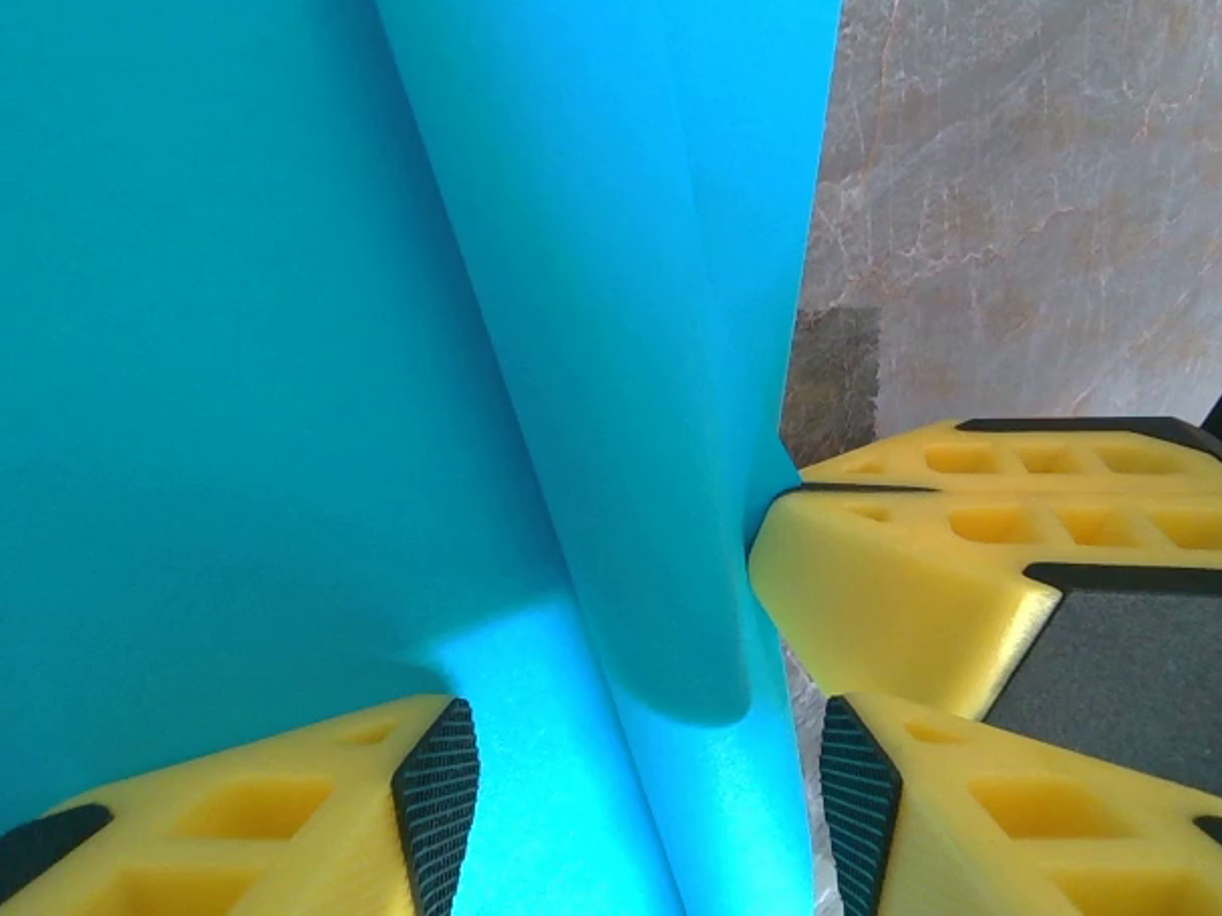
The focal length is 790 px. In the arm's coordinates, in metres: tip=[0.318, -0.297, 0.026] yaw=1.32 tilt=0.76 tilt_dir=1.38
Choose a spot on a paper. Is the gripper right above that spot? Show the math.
Paper: at (302, 353)
Where the gripper would land: (573, 673)
Error right in the picture ~ -0.026 m
Error up in the picture ~ 0.048 m
Picture right, in the arm's axes = (cos(yaw), sin(yaw)) = (cos(1.32), sin(1.32)) = (0.248, 0.969)
Picture up, in the arm's axes = (-sin(yaw), cos(yaw)) = (-0.969, 0.248)
Move = error right * picture right + error up * picture up = -0.026 * (0.248, 0.969) + 0.048 * (-0.969, 0.248) = (-0.053, -0.013) m
Target = tip + move = (0.318, -0.297) + (-0.053, -0.013) = (0.265, -0.310) m
Distance to move = sqrt((-0.053)**2 + (-0.013)**2) = 0.055 m
Lined up (within 0.02 m)? 0.055 >= 0.02, so no
